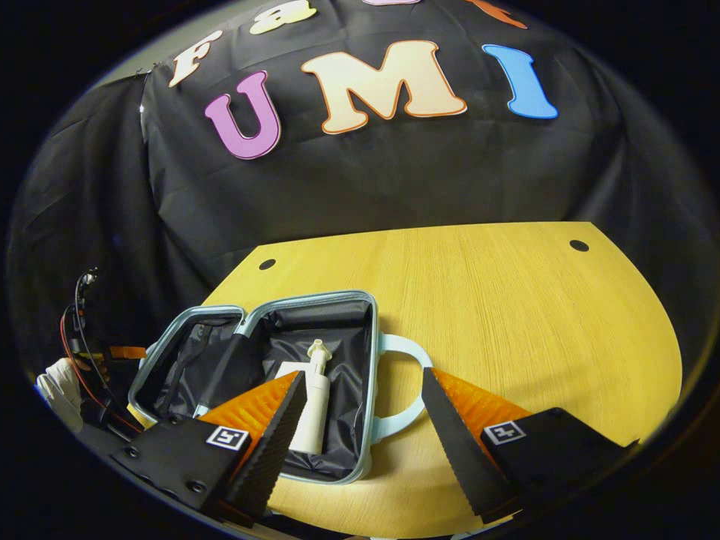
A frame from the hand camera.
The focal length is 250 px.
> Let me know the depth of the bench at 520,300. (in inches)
15
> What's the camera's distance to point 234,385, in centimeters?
30
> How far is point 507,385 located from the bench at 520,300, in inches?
8
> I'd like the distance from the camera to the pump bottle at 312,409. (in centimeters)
26
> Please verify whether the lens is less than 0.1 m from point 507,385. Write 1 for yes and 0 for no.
0
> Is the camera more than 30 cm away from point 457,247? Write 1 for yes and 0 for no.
1
